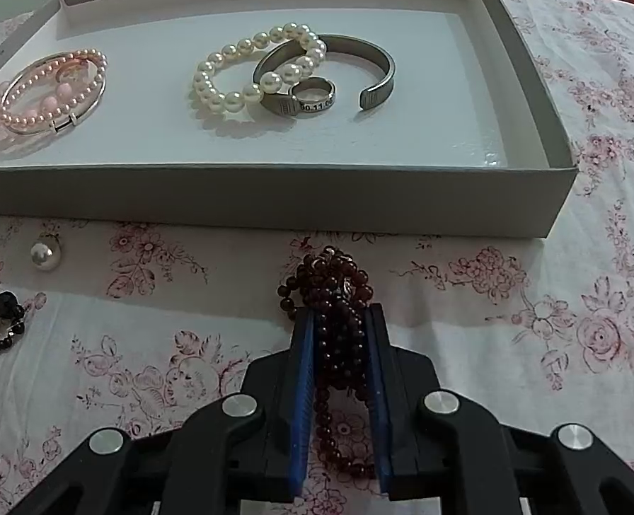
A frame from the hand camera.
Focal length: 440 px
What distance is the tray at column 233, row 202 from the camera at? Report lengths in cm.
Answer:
Depth: 13.9 centimetres.
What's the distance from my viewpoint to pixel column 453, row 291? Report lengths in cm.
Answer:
I'd estimate 13.4 centimetres.
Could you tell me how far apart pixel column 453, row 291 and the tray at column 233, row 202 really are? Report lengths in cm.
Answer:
I'd say 7.6 centimetres.
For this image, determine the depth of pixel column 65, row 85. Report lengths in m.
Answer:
It's 0.210 metres away.
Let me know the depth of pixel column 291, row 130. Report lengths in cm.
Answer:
Approximately 18.1 centimetres.
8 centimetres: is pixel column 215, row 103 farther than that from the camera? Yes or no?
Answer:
yes
